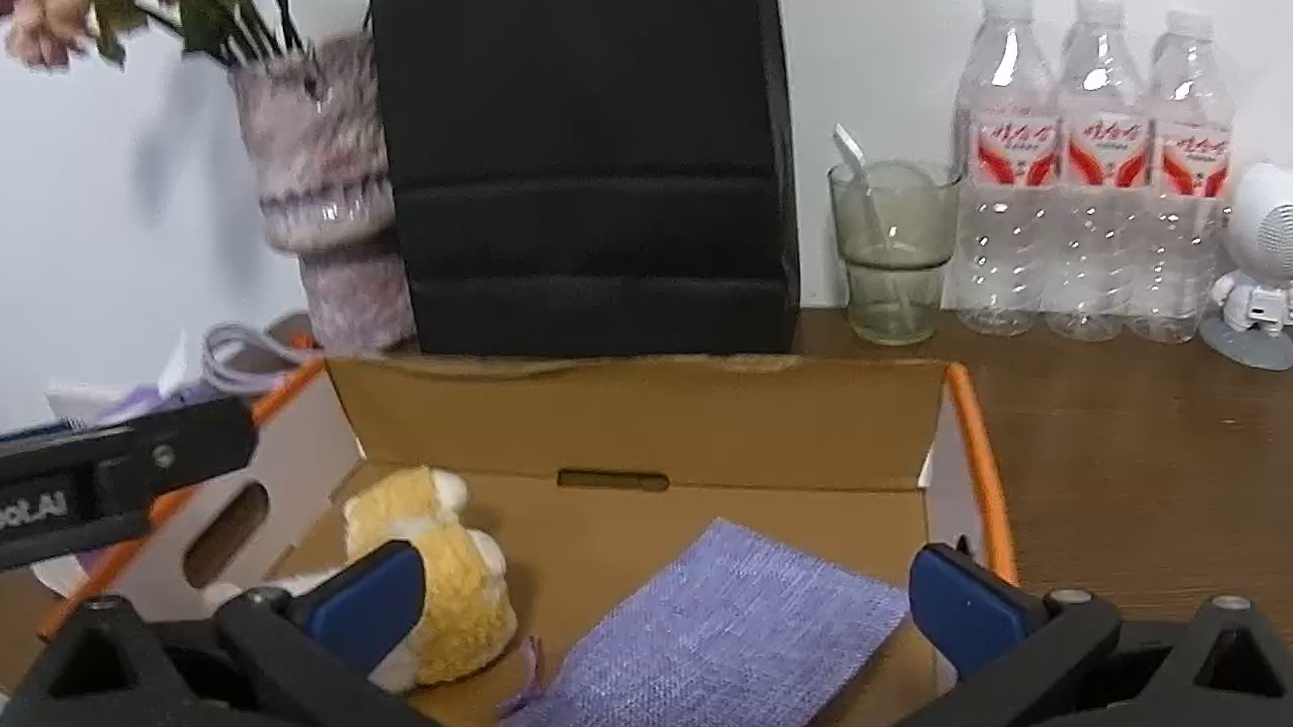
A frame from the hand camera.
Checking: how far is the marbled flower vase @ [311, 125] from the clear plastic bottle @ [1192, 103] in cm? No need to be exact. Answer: 59
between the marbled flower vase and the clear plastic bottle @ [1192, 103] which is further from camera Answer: marbled flower vase
